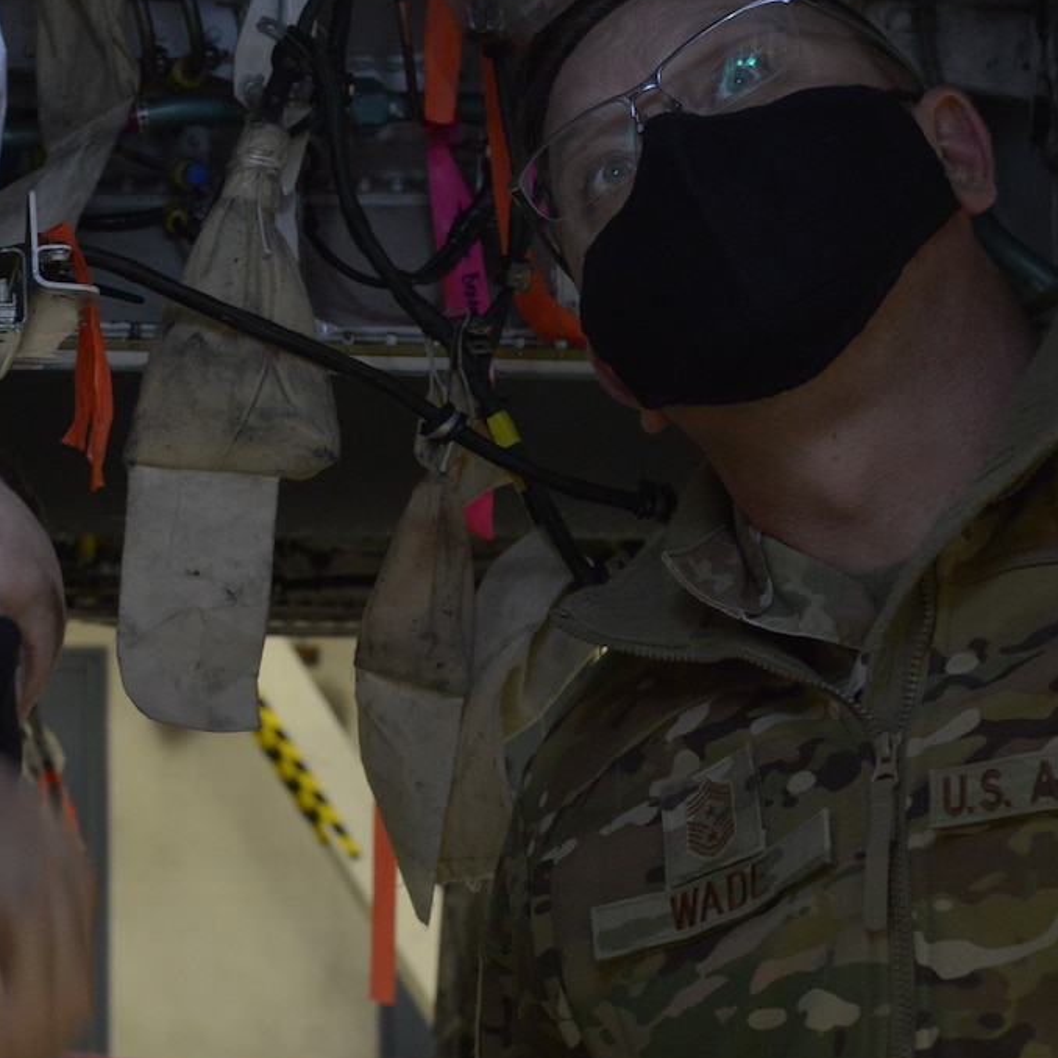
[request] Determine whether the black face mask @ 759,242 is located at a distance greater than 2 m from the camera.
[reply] no
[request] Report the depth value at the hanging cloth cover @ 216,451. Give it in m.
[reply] 1.429 m
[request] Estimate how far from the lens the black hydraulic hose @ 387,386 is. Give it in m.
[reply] 1.433 m
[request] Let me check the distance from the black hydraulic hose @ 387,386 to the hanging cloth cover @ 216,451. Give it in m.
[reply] 0.101 m
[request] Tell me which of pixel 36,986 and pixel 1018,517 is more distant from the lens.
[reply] pixel 1018,517
